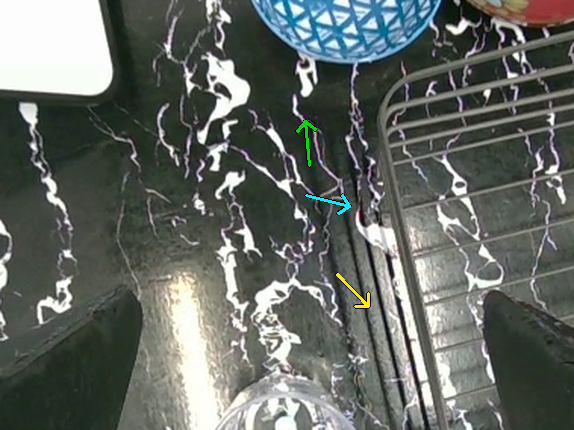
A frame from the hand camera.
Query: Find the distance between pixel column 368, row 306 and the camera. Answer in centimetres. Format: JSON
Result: {"answer_cm": 38.3}
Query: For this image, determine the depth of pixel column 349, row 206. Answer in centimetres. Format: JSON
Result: {"answer_cm": 38.6}
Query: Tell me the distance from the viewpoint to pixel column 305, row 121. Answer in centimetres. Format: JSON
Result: {"answer_cm": 38.8}
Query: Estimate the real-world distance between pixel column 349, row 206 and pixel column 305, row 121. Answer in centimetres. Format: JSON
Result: {"answer_cm": 6.2}
